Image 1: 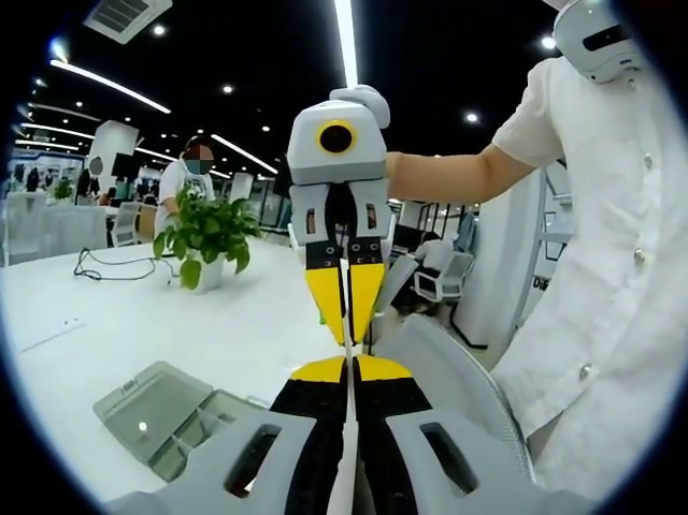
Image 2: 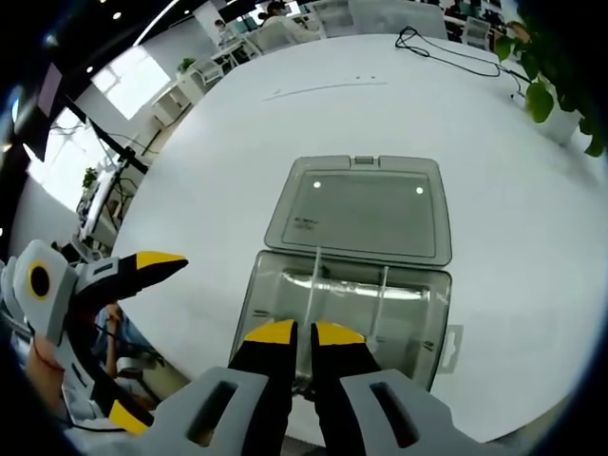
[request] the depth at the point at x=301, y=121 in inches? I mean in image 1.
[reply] 5.1
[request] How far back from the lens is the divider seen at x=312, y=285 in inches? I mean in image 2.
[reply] 7.3
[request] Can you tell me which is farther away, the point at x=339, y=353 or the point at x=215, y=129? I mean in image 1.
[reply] point at x=215, y=129
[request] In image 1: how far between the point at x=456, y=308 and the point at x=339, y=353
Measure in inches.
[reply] 97.7
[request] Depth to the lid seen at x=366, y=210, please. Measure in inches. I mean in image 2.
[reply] 7.0
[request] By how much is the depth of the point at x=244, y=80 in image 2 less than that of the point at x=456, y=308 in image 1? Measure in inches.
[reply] 76.7
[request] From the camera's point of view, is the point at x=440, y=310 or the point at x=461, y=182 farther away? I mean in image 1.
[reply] point at x=440, y=310
